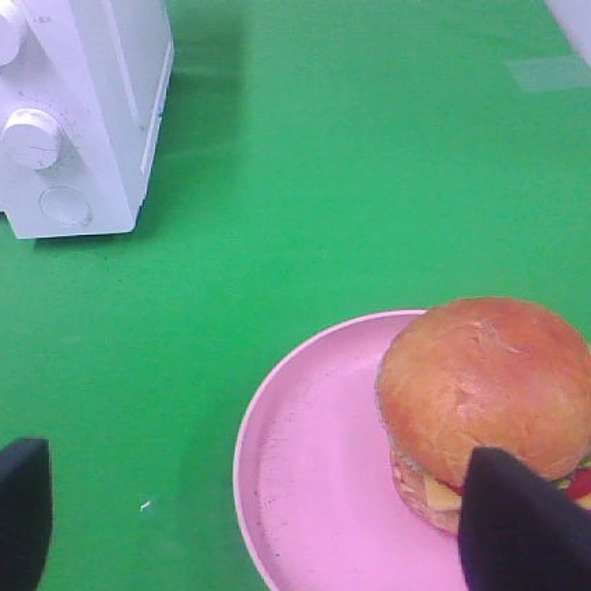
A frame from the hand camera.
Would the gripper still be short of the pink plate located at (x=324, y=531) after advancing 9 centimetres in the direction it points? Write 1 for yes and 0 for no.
1
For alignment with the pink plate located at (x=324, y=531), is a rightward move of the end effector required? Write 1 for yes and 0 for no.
1
